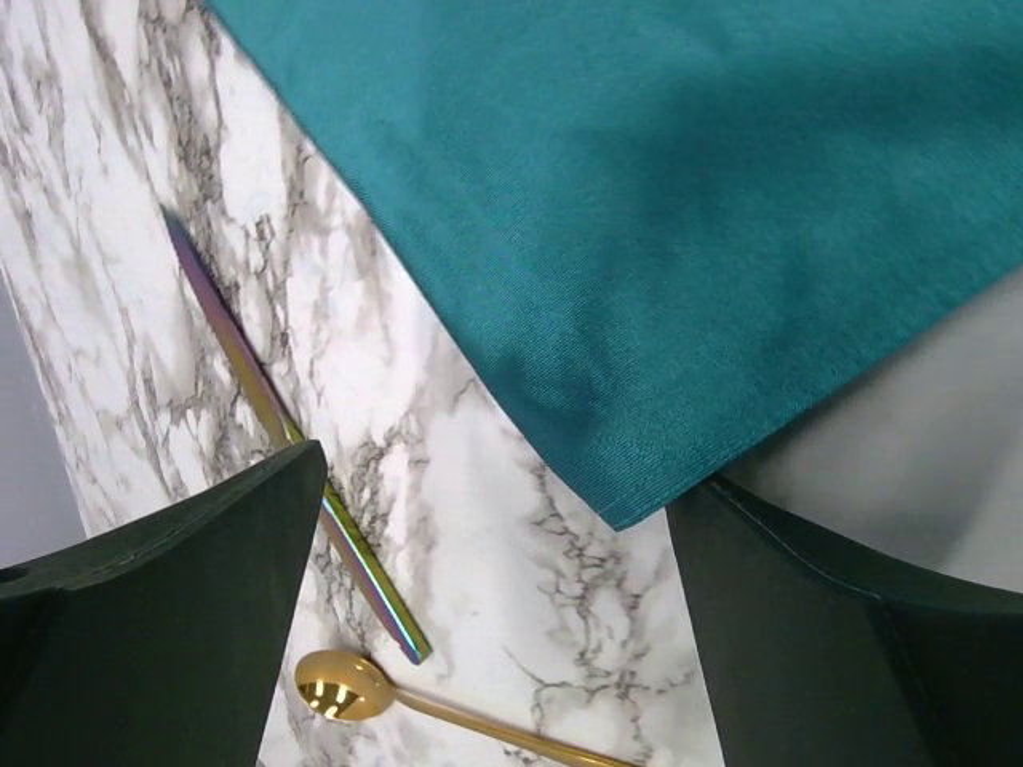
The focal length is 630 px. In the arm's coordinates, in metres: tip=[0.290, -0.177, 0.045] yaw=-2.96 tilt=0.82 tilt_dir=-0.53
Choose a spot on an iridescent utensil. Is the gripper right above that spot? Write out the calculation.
Iridescent utensil: pixel (374, 584)
Going straight down, the gripper lands at: (534, 444)
Gap right in the picture ~ -0.087 m
Gap up in the picture ~ -0.094 m
Picture right, in the arm's axes = (cos(yaw), sin(yaw)) = (cos(-2.96), sin(-2.96)) = (-0.984, -0.181)
Picture up, in the arm's axes = (-sin(yaw), cos(yaw)) = (0.181, -0.984)
Move = gap right * picture right + gap up * picture up = -0.087 * (-0.984, -0.181) + (-0.094) * (0.181, -0.984) = (0.069, 0.108) m
Target = tip + move = (0.290, -0.177) + (0.069, 0.108) = (0.359, -0.069) m
Length of the move = sqrt(0.069**2 + 0.108**2) = 0.128 m
Lined up (within 0.02 m)? 0.128 >= 0.02, so no
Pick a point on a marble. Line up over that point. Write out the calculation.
Marble: pixel (136, 112)
Going straight down, the gripper lands at: (534, 444)
Gap right in the picture ~ -0.211 m
Gap up in the picture ~ 0.087 m
Picture right, in the arm's axes = (cos(yaw), sin(yaw)) = (cos(-2.96), sin(-2.96)) = (-0.984, -0.181)
Picture up, in the arm's axes = (-sin(yaw), cos(yaw)) = (0.181, -0.984)
Move = gap right * picture right + gap up * picture up = -0.211 * (-0.984, -0.181) + 0.087 * (0.181, -0.984) = (0.223, -0.047) m
Target = tip + move = (0.290, -0.177) + (0.223, -0.047) = (0.513, -0.224) m
Length of the move = sqrt(0.223**2 + (-0.047)**2) = 0.228 m
Lined up before moving (within 0.02 m)? 0.228 >= 0.02, so no
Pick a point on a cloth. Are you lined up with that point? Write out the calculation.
Cloth: pixel (673, 214)
Going straight down, the gripper lands at: (534, 444)
Gap right in the picture ~ 0.033 m
Gap up in the picture ~ 0.059 m
Picture right, in the arm's axes = (cos(yaw), sin(yaw)) = (cos(-2.96), sin(-2.96)) = (-0.984, -0.181)
Picture up, in the arm's axes = (-sin(yaw), cos(yaw)) = (0.181, -0.984)
Move = gap right * picture right + gap up * picture up = 0.033 * (-0.984, -0.181) + 0.059 * (0.181, -0.984) = (-0.022, -0.064) m
Target = tip + move = (0.290, -0.177) + (-0.022, -0.064) = (0.268, -0.241) m
Length of the move = sqrt((-0.022)**2 + (-0.064)**2) = 0.068 m
Lined up (within 0.02 m)? 0.068 >= 0.02, so no
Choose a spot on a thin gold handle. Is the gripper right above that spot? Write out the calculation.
Thin gold handle: pixel (464, 719)
Going straight down, the gripper lands at: (534, 444)
Gap right in the picture ~ -0.047 m
Gap up in the picture ~ -0.148 m
Picture right, in the arm's axes = (cos(yaw), sin(yaw)) = (cos(-2.96), sin(-2.96)) = (-0.984, -0.181)
Picture up, in the arm's axes = (-sin(yaw), cos(yaw)) = (0.181, -0.984)
Move = gap right * picture right + gap up * picture up = -0.047 * (-0.984, -0.181) + (-0.148) * (0.181, -0.984) = (0.019, 0.154) m
Target = tip + move = (0.290, -0.177) + (0.019, 0.154) = (0.309, -0.023) m
Length of the move = sqrt(0.019**2 + 0.154**2) = 0.155 m
Lined up (within 0.02 m)? 0.155 >= 0.02, so no
